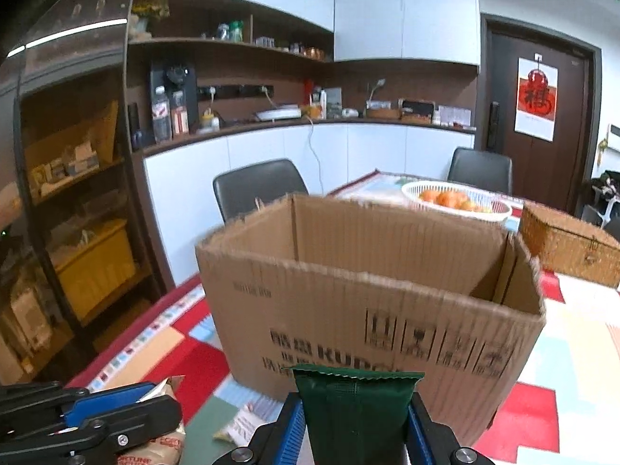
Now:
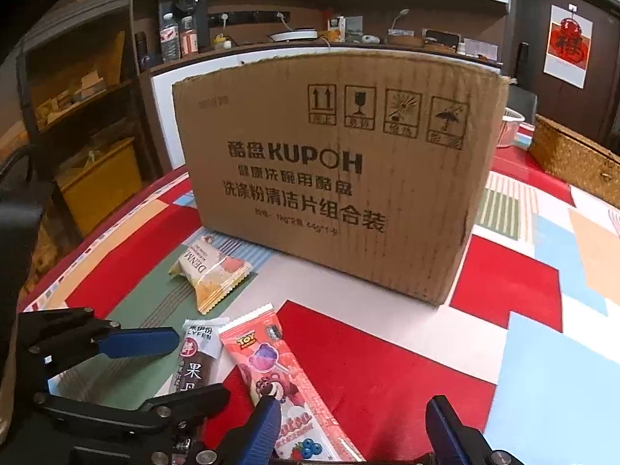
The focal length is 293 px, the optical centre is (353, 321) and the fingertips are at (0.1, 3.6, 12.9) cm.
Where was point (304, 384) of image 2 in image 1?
out of view
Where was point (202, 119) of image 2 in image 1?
[237, 300]
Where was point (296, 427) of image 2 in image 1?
out of view
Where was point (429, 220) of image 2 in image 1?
[464, 416]
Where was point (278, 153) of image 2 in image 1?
[329, 356]
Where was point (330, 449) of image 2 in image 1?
out of view
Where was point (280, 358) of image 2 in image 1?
out of view
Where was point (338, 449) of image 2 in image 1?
out of view
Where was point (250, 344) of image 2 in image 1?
out of view
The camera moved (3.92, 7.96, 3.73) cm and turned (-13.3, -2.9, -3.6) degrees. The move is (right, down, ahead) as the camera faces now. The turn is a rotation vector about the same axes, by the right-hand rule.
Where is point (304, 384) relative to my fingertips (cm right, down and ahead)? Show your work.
Match in image 1: out of view, so can't triangulate
Depth ~ 15.3 cm
Right of the camera = (x - centre x) * depth / focal length = (304 - 353) * 15.3 / 293 = -2.6 cm
Down from the camera = (y - centre y) * depth / focal length = (384 - 321) * 15.3 / 293 = 3.3 cm
From the fingertips = (right, down, depth) - fingertips = (-2.6, 3.3, 15.3) - (0.1, 3.6, 12.9) = (-2.7, -0.3, 2.4) cm
Between the fingers? no
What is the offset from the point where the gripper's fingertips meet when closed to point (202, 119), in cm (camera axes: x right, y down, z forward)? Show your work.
Match in image 1: (237, 300)
Lens distortion: too large to triangulate
Depth ~ 15.1 cm
Right of the camera ~ -10.8 cm
Down from the camera ~ -14.5 cm
From the fingertips = (right, down, depth) - fingertips = (-10.8, -14.5, 15.1) - (0.1, 3.6, 12.9) = (-10.9, -18.1, 2.2) cm
Between the fingers? no
